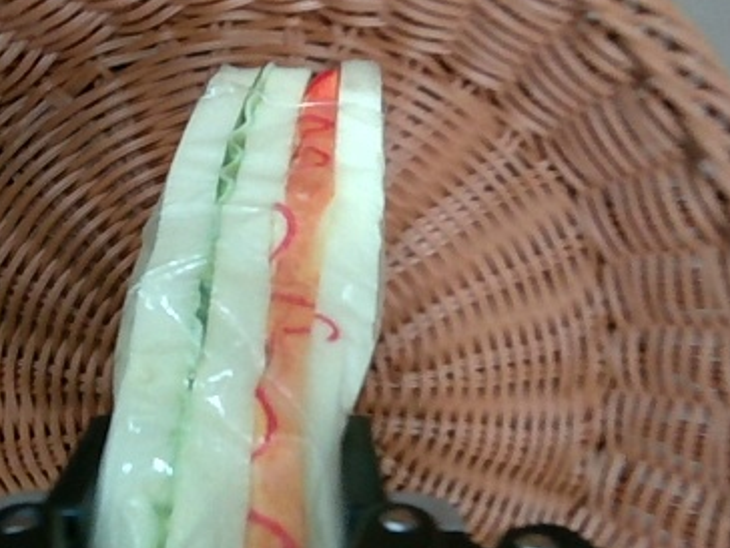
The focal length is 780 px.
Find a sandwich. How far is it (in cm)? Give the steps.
Location: (257, 296)
Endpoints: (117, 353), (359, 389)
Span in the image = sqrt((359 - 117)^2 + (389 - 353)^2) = 245 px
True span: about 4.7 cm
Distance = focal length * true span / span in the image = 780 * 4.7 / 245 = 15.0 cm
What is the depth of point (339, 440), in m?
0.145
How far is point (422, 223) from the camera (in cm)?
23.4
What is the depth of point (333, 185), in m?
0.169
